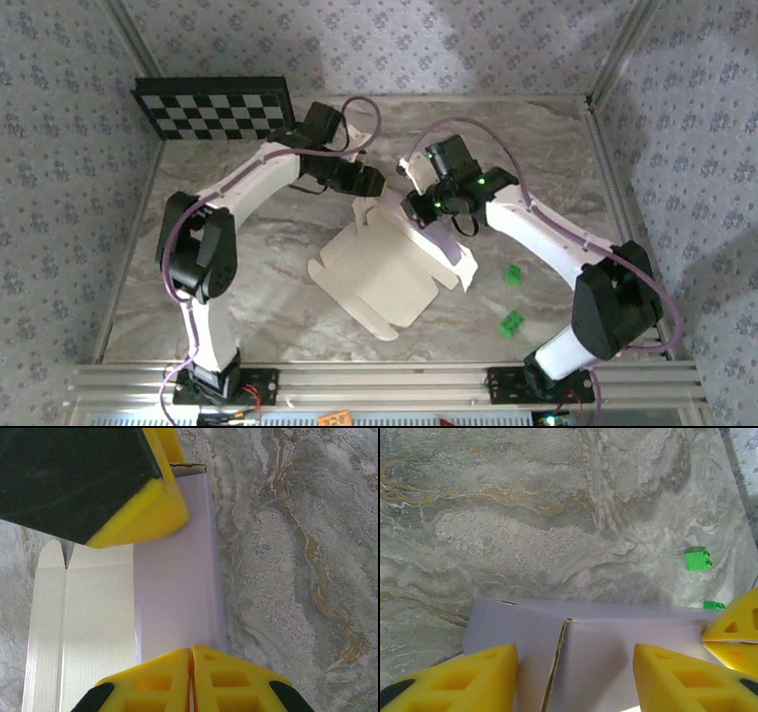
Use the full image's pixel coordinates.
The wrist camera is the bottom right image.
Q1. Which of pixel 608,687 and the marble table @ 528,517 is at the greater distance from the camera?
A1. the marble table @ 528,517

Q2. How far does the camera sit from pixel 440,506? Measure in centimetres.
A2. 18.4 centimetres

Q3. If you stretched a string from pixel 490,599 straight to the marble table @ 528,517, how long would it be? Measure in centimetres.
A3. 9.7 centimetres

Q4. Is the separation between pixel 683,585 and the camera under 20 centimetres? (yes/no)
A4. no

